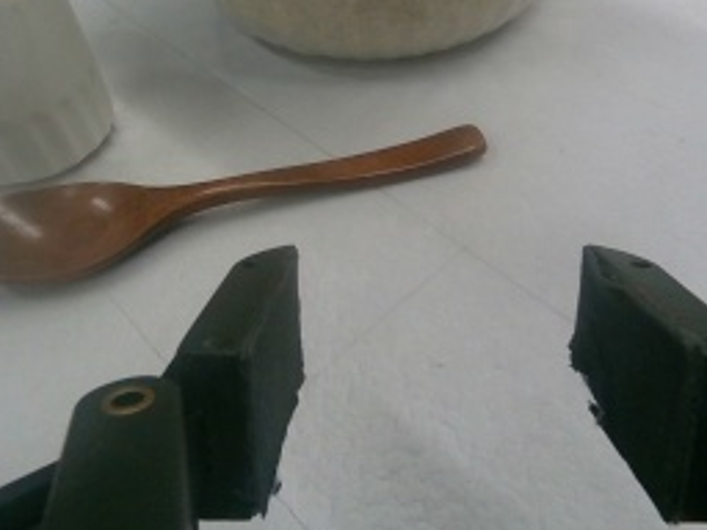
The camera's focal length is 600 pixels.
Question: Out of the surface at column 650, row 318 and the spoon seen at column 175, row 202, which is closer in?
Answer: The surface at column 650, row 318.

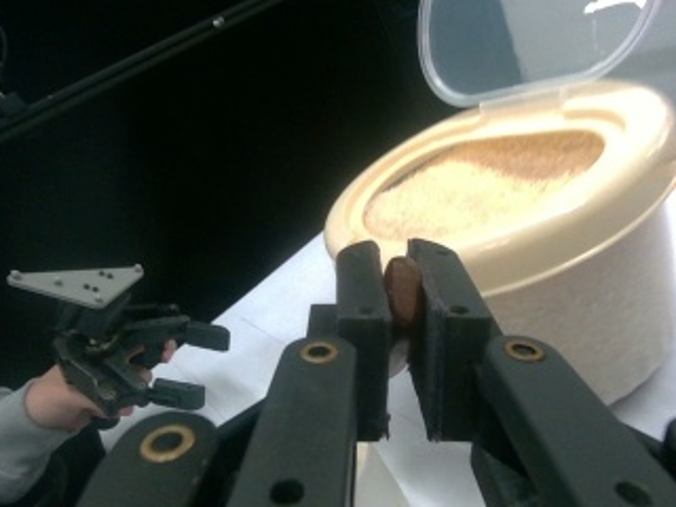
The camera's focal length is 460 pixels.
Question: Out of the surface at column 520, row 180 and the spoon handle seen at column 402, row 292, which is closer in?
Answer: The spoon handle seen at column 402, row 292.

